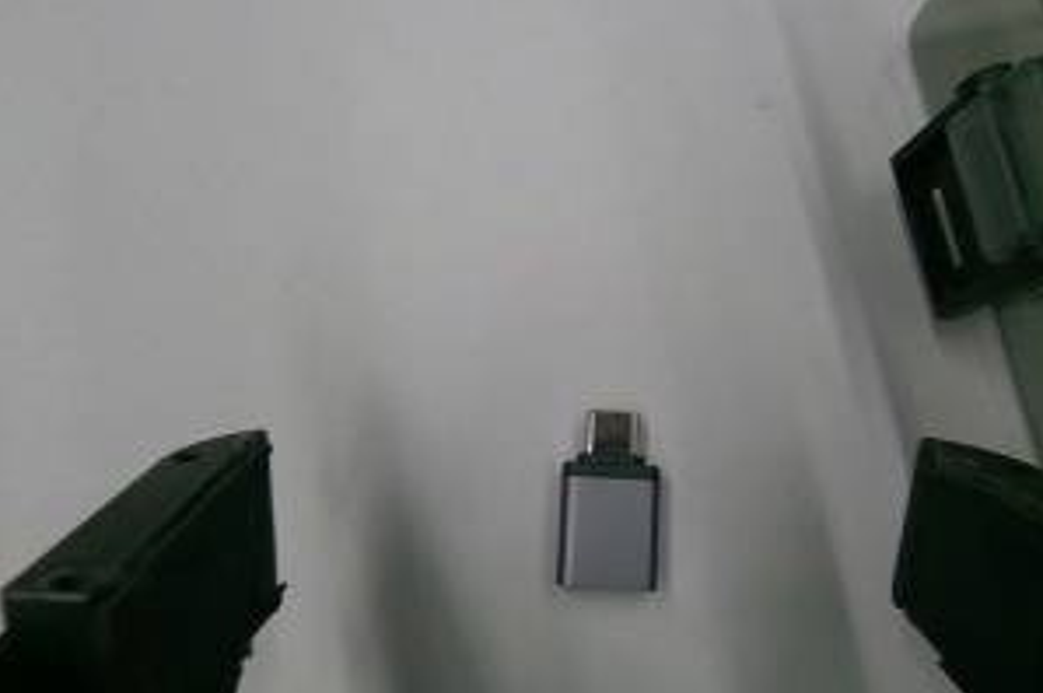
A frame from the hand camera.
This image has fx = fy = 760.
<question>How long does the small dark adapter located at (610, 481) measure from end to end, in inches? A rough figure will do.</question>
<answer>1</answer>
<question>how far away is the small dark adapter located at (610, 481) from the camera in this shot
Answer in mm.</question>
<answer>113</answer>
